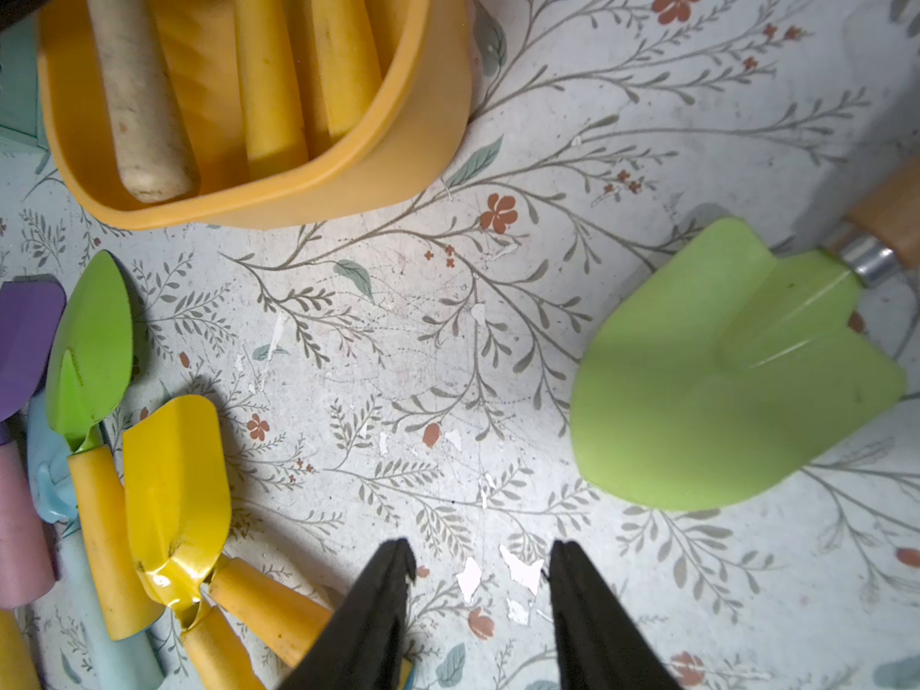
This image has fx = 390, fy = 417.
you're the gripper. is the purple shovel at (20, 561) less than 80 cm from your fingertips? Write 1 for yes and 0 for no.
1
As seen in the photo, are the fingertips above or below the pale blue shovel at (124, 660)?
Above.
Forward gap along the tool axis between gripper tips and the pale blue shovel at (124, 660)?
Approx. 0.062 m.
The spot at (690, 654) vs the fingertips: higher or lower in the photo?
Lower.
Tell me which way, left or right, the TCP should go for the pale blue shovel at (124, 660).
Left.
